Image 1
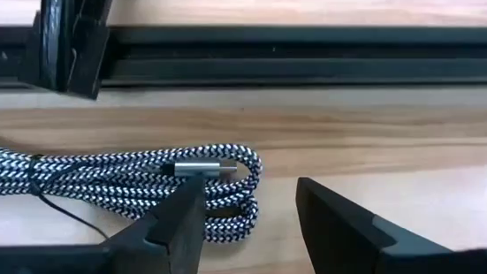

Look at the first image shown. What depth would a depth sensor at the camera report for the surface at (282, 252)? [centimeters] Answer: 11.1 cm.
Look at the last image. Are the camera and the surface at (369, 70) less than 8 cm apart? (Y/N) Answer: N.
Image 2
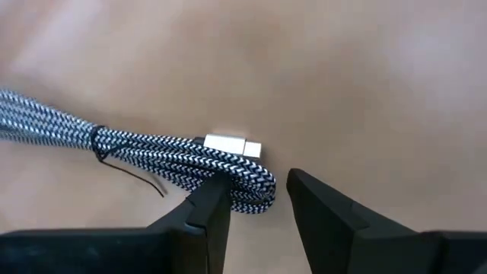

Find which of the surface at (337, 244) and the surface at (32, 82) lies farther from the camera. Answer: The surface at (32, 82).
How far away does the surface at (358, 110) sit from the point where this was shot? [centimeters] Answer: 8.8 cm.
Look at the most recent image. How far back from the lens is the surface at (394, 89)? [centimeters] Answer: 8.5 cm.
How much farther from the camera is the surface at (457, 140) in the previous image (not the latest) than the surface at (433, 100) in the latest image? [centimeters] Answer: 4.3 cm.
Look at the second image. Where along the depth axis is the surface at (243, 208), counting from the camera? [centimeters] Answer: 10.4 cm.
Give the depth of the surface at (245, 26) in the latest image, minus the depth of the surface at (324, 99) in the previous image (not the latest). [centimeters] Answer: -3.2 cm.
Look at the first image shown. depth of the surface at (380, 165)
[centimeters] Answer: 12.0 cm.
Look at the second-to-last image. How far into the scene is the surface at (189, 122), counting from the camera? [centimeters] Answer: 11.2 cm.
